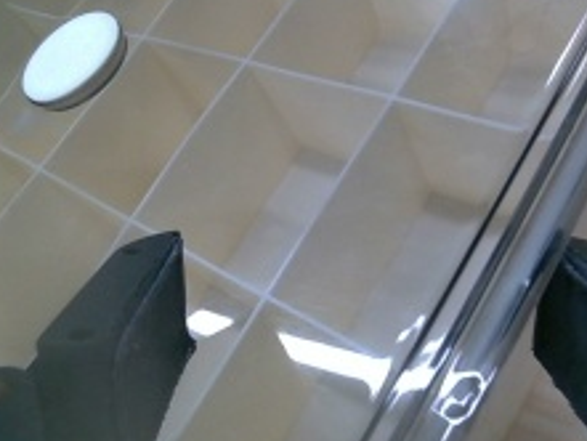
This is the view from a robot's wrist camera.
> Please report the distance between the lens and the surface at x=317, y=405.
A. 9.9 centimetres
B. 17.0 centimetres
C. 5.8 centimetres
B. 17.0 centimetres
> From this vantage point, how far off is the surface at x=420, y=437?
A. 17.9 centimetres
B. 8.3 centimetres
B. 8.3 centimetres
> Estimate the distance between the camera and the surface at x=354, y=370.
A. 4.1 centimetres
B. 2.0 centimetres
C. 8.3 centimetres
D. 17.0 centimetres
D. 17.0 centimetres
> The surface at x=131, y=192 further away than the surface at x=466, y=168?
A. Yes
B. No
A. Yes
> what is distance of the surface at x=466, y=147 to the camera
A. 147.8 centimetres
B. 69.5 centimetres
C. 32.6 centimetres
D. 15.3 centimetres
D. 15.3 centimetres
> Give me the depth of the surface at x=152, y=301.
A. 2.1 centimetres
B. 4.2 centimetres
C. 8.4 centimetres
C. 8.4 centimetres
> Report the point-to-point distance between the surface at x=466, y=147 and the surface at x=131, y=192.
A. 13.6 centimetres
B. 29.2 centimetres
A. 13.6 centimetres
